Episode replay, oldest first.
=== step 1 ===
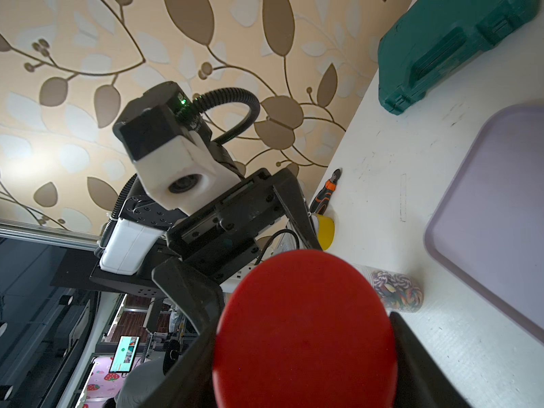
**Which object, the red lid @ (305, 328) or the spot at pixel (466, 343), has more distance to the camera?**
the spot at pixel (466, 343)

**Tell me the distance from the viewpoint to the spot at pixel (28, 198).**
29.5 inches

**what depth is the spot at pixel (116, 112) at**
25.7 inches

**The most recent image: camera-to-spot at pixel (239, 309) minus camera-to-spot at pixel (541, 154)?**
-5.4 inches

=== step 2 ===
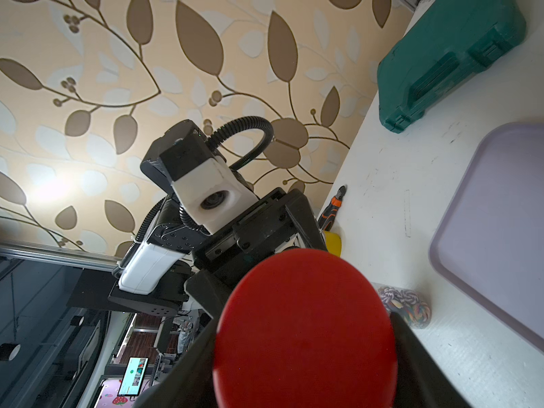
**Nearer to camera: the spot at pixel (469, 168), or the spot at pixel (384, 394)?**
the spot at pixel (384, 394)

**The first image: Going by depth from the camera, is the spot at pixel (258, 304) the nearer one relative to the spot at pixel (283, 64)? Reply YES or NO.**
YES

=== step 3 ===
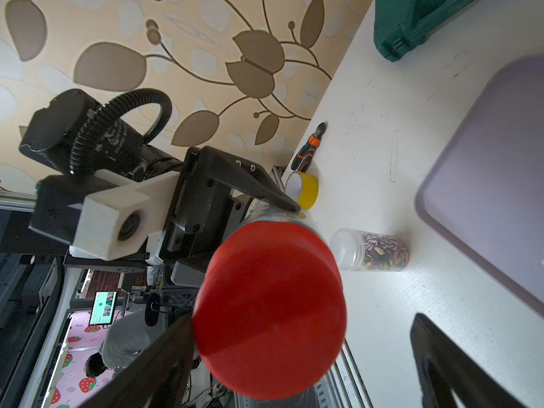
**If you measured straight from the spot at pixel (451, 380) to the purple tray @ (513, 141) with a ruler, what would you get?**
12.2 inches

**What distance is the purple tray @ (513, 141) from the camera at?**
9.3 inches

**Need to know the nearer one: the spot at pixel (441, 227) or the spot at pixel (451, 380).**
the spot at pixel (451, 380)

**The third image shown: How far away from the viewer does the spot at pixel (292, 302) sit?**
3.6 inches

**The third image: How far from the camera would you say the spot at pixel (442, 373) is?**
2.8 inches

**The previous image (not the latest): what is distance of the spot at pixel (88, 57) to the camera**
24.0 inches

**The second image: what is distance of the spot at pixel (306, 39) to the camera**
23.8 inches

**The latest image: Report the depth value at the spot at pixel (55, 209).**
5.3 inches

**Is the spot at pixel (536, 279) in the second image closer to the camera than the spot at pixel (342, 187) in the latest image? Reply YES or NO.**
YES

